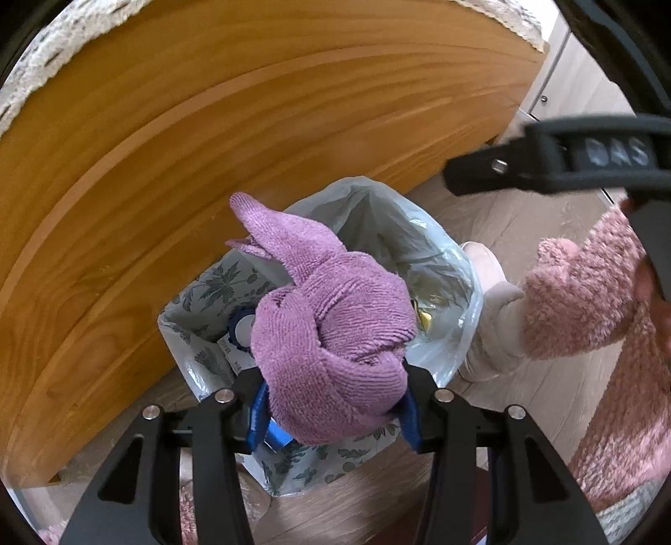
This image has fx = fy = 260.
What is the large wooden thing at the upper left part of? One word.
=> Furniture
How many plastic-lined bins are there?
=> Just one
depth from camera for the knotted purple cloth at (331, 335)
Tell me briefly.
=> The knotted purple cloth at (331, 335) is at a depth of 3.5 inches.
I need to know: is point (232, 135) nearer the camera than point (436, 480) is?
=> No
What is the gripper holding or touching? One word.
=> Towel
